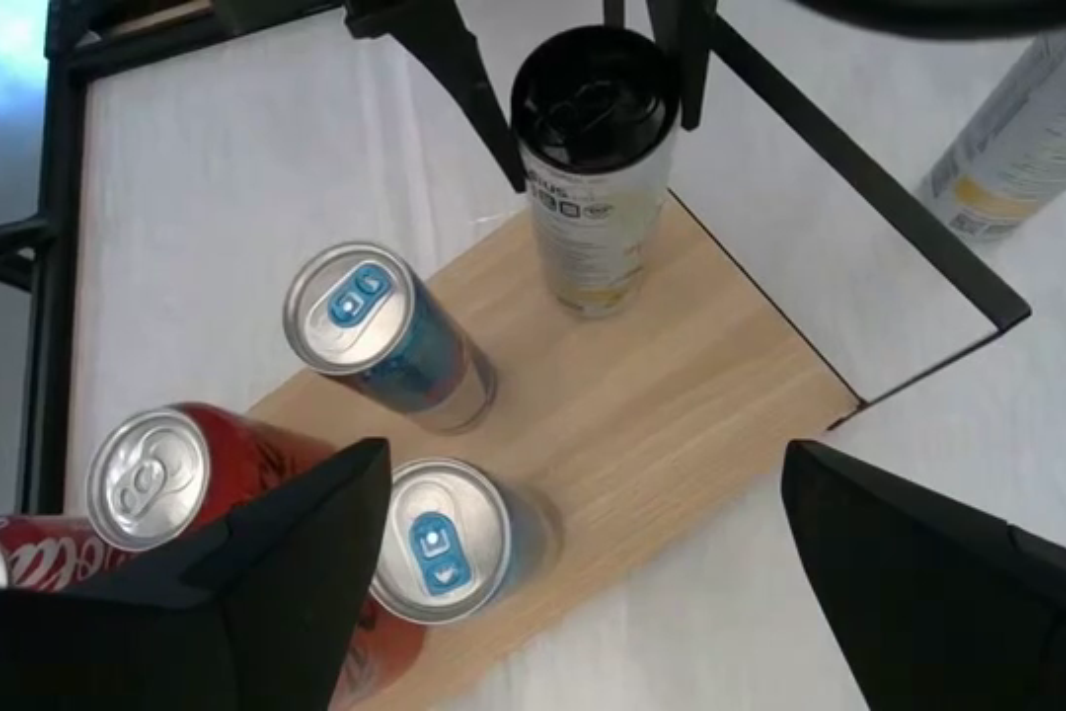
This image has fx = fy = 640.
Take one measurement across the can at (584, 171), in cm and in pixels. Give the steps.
Actual span ≈ 5.2 cm
Edge pixels: (528, 171), (670, 171)
Apparent span = 670 − 528 = 142 px
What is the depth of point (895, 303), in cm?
36.7
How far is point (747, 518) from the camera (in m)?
0.353
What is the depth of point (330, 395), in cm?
36.9
